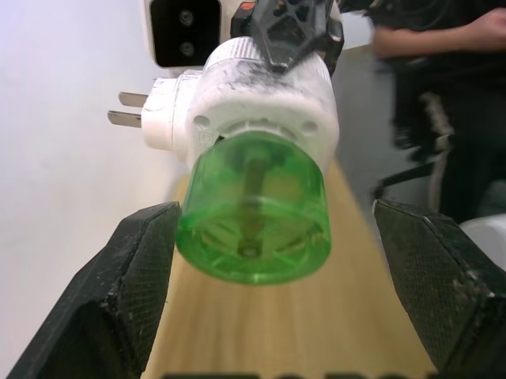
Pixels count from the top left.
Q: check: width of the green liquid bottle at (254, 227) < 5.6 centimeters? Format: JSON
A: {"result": true}
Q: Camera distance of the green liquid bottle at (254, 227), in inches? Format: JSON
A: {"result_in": 3.5}
